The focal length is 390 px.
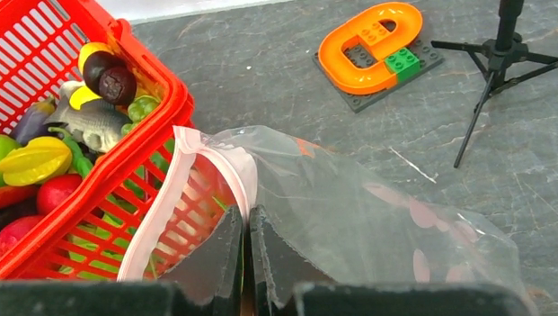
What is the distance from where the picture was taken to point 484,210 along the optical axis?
40.4cm

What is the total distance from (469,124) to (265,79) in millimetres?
292

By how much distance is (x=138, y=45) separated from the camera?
33.1cm

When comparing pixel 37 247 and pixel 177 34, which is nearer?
pixel 37 247

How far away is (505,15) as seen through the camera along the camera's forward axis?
14.56 inches

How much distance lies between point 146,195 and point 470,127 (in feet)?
1.121

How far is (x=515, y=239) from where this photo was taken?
38.1 centimetres

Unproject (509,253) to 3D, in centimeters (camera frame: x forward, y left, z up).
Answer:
(37.7, -21.6, -9.0)

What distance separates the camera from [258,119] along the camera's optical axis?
568 mm

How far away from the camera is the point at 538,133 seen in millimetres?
426

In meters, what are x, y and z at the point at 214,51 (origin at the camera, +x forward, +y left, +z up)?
(0.683, 0.115, 0.187)

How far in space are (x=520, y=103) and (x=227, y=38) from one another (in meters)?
0.458

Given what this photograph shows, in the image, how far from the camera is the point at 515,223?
389 mm

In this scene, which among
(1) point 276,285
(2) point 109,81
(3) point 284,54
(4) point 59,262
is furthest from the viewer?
(3) point 284,54

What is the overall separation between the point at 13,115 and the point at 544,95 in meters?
0.727

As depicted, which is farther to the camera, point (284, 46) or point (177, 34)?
point (177, 34)

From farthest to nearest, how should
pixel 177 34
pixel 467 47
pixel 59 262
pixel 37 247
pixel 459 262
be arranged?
pixel 177 34
pixel 467 47
pixel 459 262
pixel 59 262
pixel 37 247

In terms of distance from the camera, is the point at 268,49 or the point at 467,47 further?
the point at 268,49

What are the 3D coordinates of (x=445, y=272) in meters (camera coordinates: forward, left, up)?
(0.370, -0.155, -0.107)

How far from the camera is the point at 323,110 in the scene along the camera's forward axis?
53.7 centimetres

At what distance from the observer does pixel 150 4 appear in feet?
2.677

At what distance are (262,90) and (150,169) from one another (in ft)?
1.041

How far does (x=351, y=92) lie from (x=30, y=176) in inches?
16.58
